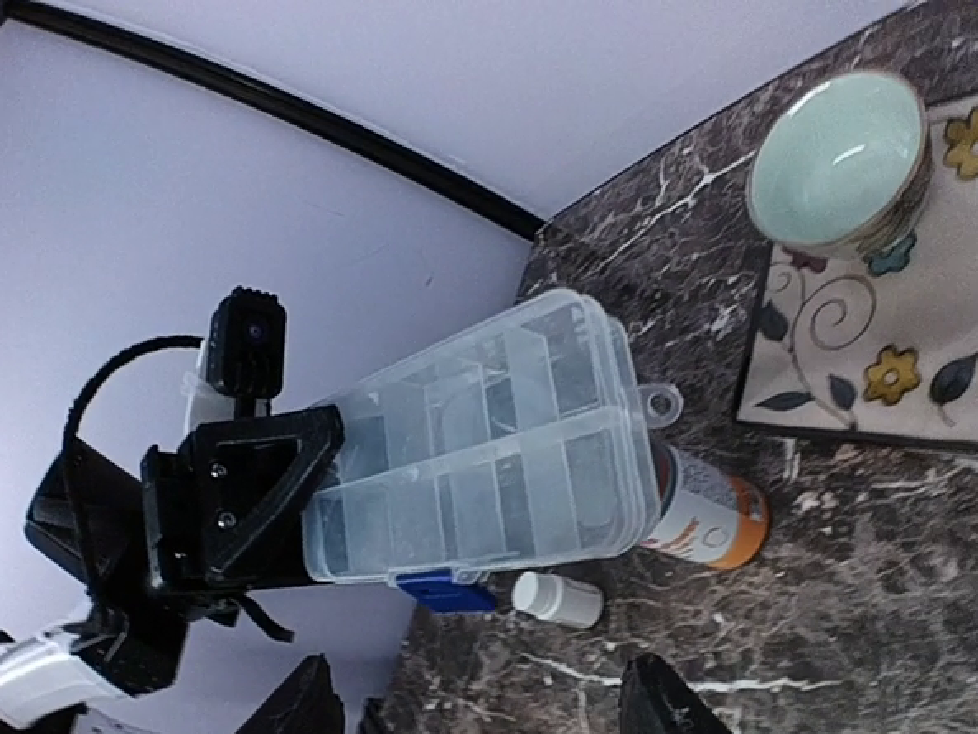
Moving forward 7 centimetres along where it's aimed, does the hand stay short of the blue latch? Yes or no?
no
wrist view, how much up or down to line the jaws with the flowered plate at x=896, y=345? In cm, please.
up: 1.0 centimetres
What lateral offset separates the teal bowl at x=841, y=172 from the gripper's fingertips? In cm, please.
right: 20.8 centimetres
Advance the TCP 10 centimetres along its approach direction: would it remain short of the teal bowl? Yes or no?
yes
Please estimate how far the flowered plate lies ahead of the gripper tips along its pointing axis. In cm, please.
16.3 centimetres
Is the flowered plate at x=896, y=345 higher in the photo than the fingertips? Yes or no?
yes
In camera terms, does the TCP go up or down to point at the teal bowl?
up
